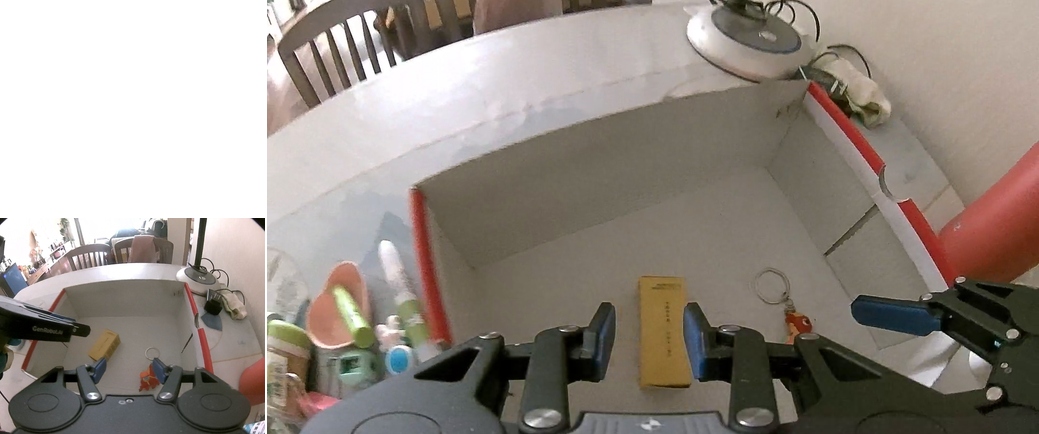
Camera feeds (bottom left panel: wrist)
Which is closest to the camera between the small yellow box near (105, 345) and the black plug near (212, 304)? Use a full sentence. Depth-wise, of the small yellow box near (105, 345) and the black plug near (212, 304), the nearer is the small yellow box.
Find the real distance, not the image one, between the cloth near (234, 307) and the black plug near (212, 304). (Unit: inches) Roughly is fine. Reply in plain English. Straight-line distance, the cloth near (234, 307) to the black plug near (212, 304): 5 inches.
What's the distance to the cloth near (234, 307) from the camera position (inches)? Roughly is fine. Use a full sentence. Measured from the camera, the cloth near (234, 307) is 11 inches away.
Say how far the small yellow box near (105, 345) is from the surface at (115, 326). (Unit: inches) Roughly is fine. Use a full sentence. The real-world distance between the small yellow box near (105, 345) and the surface at (115, 326) is approximately 3 inches.
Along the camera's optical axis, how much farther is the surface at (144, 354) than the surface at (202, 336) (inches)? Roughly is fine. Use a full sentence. The surface at (144, 354) sits deeper in the scene than the surface at (202, 336), by 4 inches.
